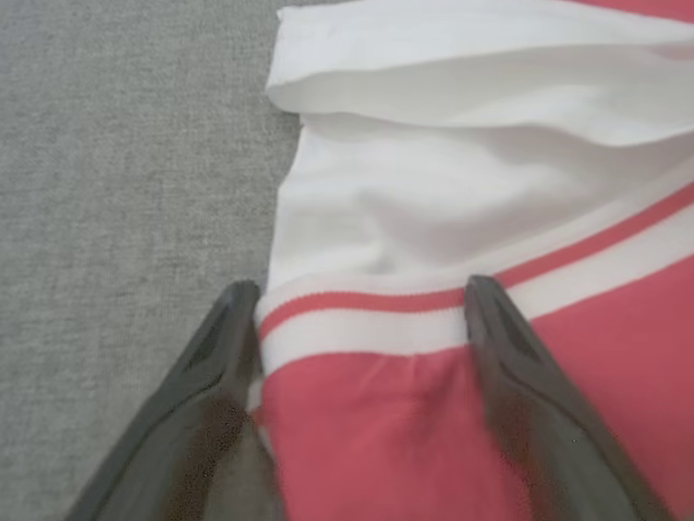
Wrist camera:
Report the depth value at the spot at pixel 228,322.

9.3 cm.

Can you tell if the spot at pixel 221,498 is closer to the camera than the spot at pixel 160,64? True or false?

True.

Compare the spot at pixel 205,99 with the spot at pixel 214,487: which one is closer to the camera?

The spot at pixel 214,487.

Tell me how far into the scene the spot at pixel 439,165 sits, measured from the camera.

11.1 cm.

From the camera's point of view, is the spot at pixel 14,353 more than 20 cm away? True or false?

False.

